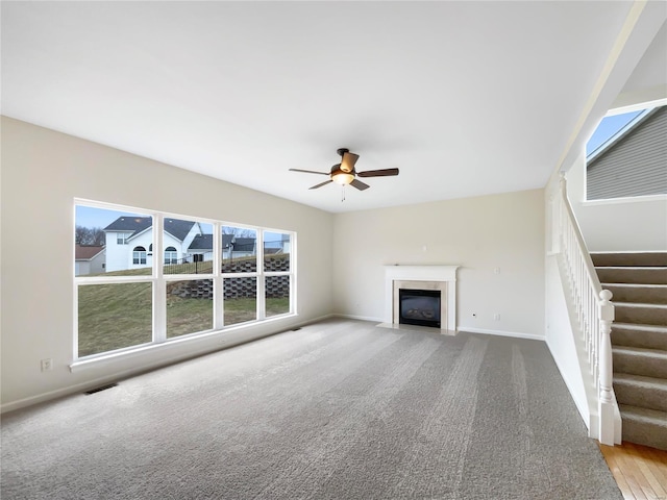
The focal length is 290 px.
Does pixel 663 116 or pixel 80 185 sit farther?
pixel 663 116

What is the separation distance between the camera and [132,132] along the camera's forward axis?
306cm

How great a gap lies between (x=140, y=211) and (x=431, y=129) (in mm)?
3760

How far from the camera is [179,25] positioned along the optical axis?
169 centimetres

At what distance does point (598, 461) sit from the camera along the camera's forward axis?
79.0 inches

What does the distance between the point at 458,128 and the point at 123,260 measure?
4266mm

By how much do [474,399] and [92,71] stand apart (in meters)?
4.28

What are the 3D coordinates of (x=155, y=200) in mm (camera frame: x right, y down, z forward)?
(-2398, -668, 3951)

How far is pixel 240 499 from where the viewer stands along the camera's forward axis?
67.4 inches

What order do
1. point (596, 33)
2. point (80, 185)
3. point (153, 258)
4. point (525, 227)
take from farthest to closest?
point (525, 227)
point (153, 258)
point (80, 185)
point (596, 33)

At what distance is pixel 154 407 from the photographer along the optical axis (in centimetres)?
279

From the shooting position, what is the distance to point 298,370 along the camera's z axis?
3760 millimetres

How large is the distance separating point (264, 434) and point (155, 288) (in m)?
2.68

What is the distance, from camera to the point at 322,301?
23.6 ft

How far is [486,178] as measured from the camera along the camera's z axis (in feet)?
15.3

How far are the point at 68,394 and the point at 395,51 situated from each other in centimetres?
444

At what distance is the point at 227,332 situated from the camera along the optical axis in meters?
4.83

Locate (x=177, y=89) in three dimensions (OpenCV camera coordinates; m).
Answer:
(-1.23, -1.27, 2.30)

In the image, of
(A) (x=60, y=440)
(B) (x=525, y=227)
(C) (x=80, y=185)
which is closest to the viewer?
(A) (x=60, y=440)

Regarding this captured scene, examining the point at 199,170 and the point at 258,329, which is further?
the point at 258,329

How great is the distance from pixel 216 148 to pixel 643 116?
5978 mm

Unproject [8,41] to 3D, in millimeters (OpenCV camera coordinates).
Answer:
(-2009, -1293, 1812)

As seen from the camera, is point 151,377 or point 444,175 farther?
point 444,175
